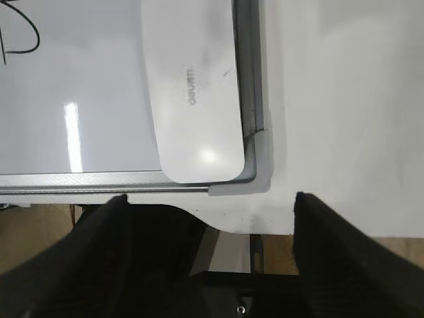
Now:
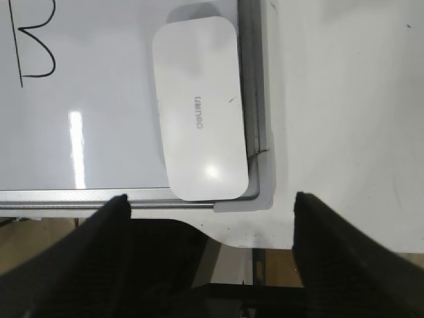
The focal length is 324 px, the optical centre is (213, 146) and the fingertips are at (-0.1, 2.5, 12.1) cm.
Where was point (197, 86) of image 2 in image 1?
[190, 55]
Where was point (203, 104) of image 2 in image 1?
[196, 78]
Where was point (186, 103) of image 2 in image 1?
[178, 76]
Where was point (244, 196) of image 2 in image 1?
[240, 178]
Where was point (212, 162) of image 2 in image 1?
[207, 144]
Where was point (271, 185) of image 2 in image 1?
[269, 167]
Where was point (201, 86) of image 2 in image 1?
[194, 55]
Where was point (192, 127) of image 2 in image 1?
[184, 104]
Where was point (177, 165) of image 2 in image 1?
[169, 146]
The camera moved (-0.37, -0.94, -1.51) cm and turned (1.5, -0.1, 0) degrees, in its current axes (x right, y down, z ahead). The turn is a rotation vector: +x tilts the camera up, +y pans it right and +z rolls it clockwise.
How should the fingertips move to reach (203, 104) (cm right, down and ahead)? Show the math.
Same point in image 1: (196, 78)
Lens distortion: small
Without the rotation = (196, 78) rotated by (-1.5, 0.1, 0) degrees = (197, 87)
Disparity in y = 87 − 104 = -17 px
Pixels from centre = 87 − 146 = -59 px
Depth = (focal length × move down − pixels from centre × move ahead) / disparity = (324 × (-0.94) − (-59) × (-1.51)) / (-17) = (-304.56 − 89.09) / (-17) = -393.65 / (-17) = 23.2 cm
Right of the camera = (x − centre x) × depth / focal length = (203 − 213) × 23.2 / 324 = -0.7 cm
Down from the camera = (y − centre y) × depth / focal length = (104 − 146) × 23.2 / 324 = -3.0 cm
From the fingertips = (right, down, depth) − fingertips = (-0.7, -3.0, 23.2) − (-0.1, 2.5, 12.1) = (-0.6, -5.5, 11.1) cm
Between the fingers? no
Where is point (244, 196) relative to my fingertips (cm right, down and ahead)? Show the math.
Same point in image 1: (240, 178)
Lens distortion: small
Without the rotation = (240, 178) rotated by (-1.5, 0.1, 0) degrees = (241, 187)
Disparity in y = 187 − 196 = -9 px, too small to triangulate
Depth by eye ≈ 27.6 cm
Right of the camera = (x − centre x) × depth / focal length = (244 − 213) × 27.6 / 324 = 2.6 cm
Down from the camera = (y − centre y) × depth / focal length = (196 − 146) × 27.6 / 324 = 4.3 cm
From the fingertips = (right, down, depth) − fingertips = (2.6, 4.3, 27.6) − (-0.1, 2.5, 12.1) = (2.7, 1.8, 15.5) cm
Between the fingers? no
